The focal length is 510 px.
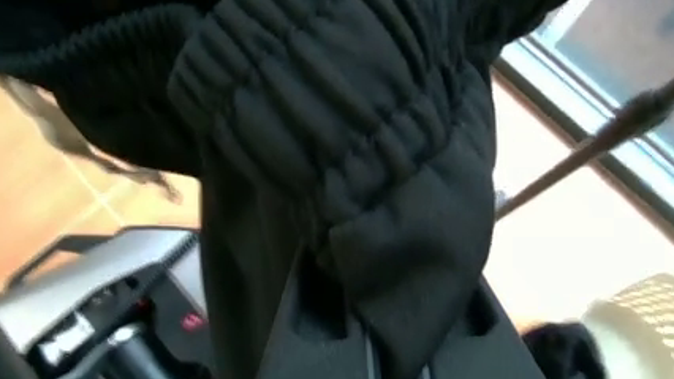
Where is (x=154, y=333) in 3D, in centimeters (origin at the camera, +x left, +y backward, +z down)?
(33.7, -94.1, 26.9)

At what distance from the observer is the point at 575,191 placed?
1.196 m

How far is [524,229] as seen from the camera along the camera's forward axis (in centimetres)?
117.8

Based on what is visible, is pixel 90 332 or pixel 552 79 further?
pixel 552 79

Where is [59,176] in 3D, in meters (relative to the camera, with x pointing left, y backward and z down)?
(0.647, -1.191, -0.031)

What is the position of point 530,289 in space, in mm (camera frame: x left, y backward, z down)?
(-438, -1152, 227)

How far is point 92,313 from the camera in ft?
2.988

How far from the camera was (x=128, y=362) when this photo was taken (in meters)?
0.896

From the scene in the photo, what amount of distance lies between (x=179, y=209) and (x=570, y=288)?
0.906 meters

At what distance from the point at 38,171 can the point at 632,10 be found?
4.599 feet

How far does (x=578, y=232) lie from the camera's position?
3.846 feet

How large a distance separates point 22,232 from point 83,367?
435 millimetres

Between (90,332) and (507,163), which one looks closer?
(90,332)

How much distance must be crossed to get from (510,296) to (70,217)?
40.04 inches

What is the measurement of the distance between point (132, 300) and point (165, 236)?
0.454 ft

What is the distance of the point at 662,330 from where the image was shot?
3.468 feet

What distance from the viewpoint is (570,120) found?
1.233 meters

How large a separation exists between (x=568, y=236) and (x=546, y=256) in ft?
0.236

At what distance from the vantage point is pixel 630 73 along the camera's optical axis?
1.275 m

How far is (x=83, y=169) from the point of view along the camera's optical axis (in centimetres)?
119.9
